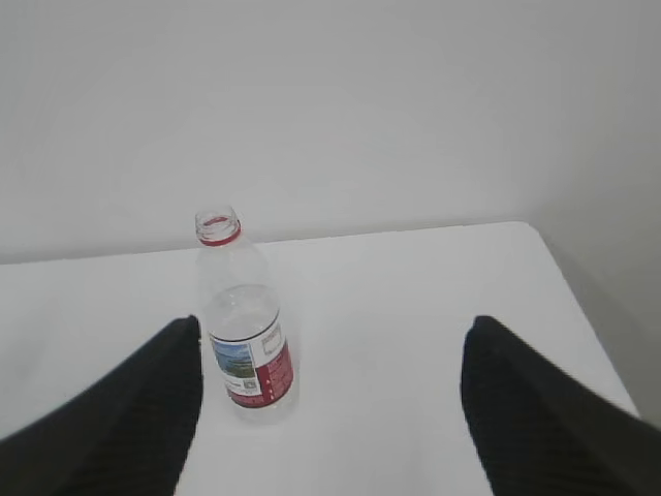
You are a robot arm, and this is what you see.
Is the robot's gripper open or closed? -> The gripper is open.
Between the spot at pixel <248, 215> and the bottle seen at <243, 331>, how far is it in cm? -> 30.5cm
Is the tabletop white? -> Yes, the tabletop is white.
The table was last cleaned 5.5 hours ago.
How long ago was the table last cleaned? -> 5.5 hours ago
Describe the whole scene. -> A clear plastic bottle with a label stands upright on a plain white table. Two dark gripper fingers reach in from the bottom of the view, spread apart. Behind the table is a plain light grey background.
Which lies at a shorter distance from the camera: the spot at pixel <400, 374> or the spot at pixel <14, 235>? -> the spot at pixel <400, 374>
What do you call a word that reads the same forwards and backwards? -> A palindrome
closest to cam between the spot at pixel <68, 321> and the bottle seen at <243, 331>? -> the bottle seen at <243, 331>
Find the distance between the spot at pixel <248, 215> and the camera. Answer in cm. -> 67.4cm
